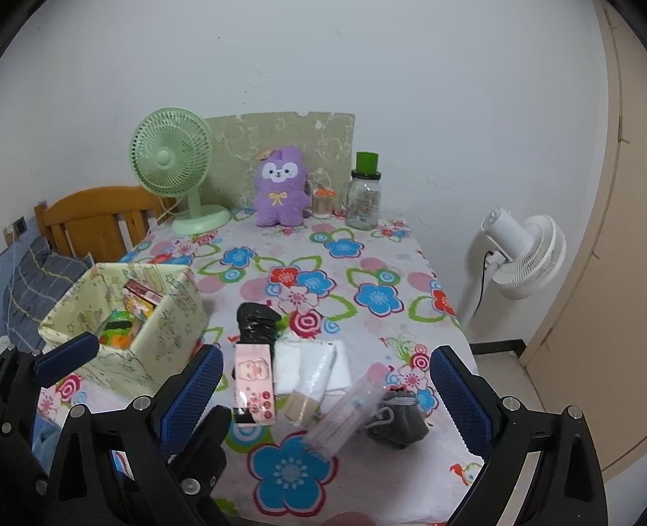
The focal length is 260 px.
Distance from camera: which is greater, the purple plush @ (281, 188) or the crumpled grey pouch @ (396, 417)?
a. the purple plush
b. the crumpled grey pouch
a.
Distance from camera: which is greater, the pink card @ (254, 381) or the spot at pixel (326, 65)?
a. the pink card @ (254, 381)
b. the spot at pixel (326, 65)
b.
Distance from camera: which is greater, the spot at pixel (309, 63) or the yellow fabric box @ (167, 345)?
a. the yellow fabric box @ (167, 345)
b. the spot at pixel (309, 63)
b.
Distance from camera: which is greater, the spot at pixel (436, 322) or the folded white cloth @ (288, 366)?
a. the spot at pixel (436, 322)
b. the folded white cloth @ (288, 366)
a.
